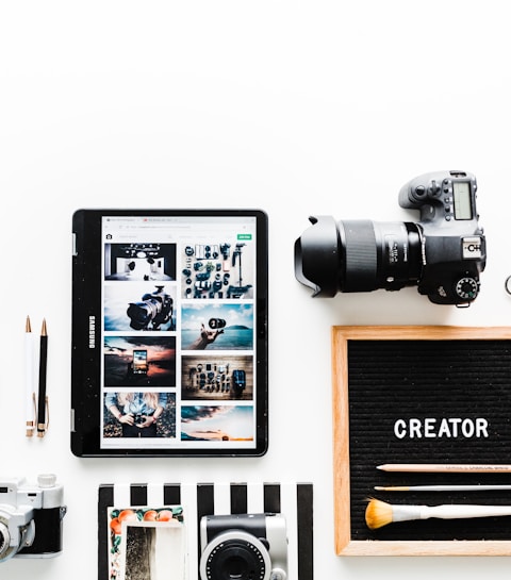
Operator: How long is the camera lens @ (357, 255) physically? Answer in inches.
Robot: 5.3 in
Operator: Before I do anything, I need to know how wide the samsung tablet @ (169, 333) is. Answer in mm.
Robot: 217 mm
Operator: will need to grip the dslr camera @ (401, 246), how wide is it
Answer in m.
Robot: 0.126 m
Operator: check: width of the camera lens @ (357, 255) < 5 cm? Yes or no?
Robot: no
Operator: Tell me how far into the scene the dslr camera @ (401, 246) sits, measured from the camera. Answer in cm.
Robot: 108.4 cm
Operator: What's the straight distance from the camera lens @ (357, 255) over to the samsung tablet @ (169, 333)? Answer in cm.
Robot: 23.1 cm
